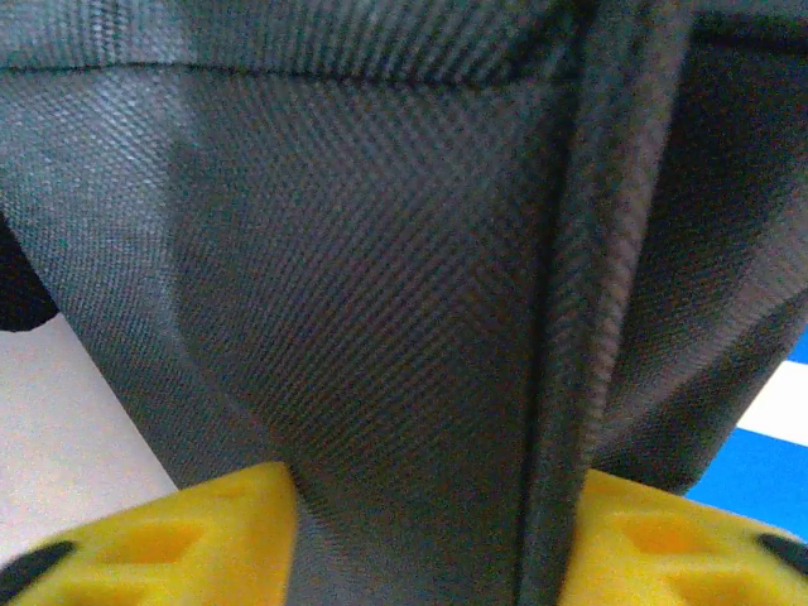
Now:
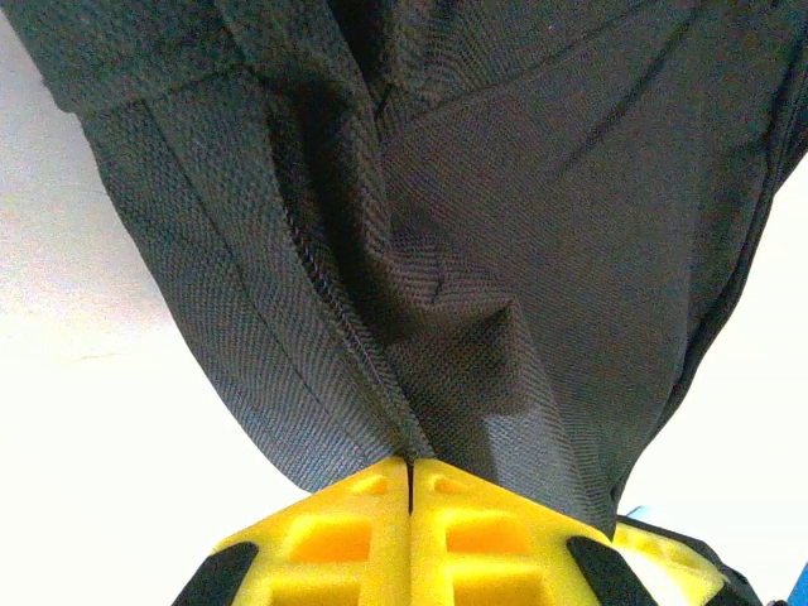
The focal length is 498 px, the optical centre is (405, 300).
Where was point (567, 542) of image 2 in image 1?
on the gripper
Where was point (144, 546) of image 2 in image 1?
out of view
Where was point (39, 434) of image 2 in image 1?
out of view
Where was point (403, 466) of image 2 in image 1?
on the gripper
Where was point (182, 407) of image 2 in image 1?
out of view
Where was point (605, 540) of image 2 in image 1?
on the gripper
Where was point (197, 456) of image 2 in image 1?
out of view
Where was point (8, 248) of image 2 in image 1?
out of view
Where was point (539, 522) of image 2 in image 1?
on the gripper
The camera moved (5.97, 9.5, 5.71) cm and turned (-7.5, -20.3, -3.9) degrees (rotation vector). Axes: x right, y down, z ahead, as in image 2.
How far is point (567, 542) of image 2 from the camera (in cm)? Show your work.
In image 1: it moves with the camera, so can't triangulate
Estimated depth ≈ 6.3 cm
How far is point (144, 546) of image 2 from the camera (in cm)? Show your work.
In image 1: out of view, so can't triangulate
Estimated depth ≈ 17.6 cm
